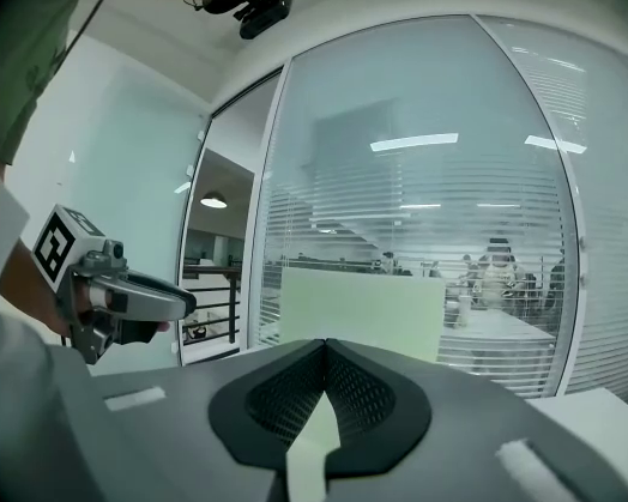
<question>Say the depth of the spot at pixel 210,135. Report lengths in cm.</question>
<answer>128.5 cm from the camera.</answer>
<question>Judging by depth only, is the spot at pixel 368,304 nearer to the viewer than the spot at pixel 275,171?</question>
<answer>Yes</answer>
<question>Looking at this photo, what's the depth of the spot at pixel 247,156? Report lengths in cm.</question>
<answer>Depth: 180.6 cm.</answer>
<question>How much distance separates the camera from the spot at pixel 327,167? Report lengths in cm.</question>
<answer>58.8 cm from the camera.</answer>
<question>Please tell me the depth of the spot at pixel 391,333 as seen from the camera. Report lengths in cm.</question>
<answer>Maybe 20.4 cm.</answer>
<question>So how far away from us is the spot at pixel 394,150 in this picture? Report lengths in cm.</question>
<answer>47.2 cm, roughly.</answer>
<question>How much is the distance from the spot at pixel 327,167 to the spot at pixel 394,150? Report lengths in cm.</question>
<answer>My estimate is 22.7 cm.</answer>
